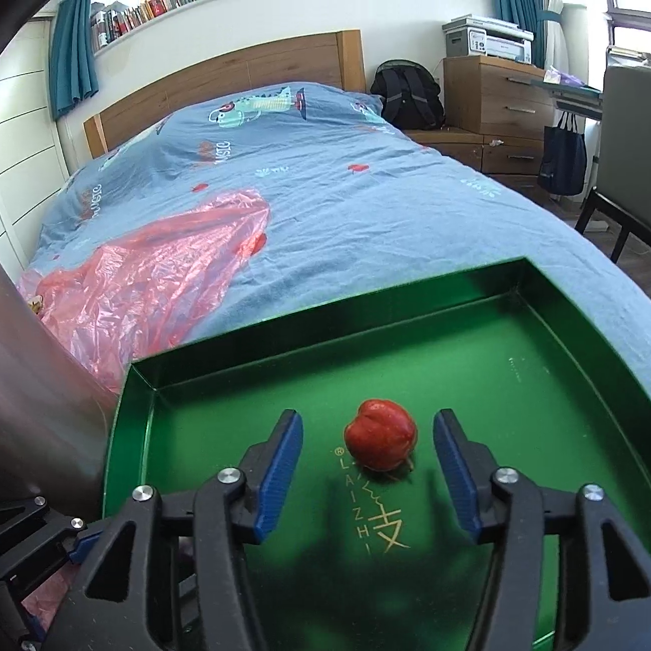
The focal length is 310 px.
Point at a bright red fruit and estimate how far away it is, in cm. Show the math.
Position in the image: (381, 433)
Endpoints: (343, 432), (416, 443)
Apparent size = √((416 − 343)² + (443 − 432)²) = 74 px
Actual size ≈ 3.3 cm
Distance from the camera = focal length × actual size / apparent size = 310 × 3.3 / 74 = 13.8 cm
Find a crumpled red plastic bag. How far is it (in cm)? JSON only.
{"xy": [151, 270], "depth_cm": 29.9}
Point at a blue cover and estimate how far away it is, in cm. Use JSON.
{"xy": [326, 200], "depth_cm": 38.9}
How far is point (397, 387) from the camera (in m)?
0.17
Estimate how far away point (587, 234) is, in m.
1.27
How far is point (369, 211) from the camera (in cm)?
34.5
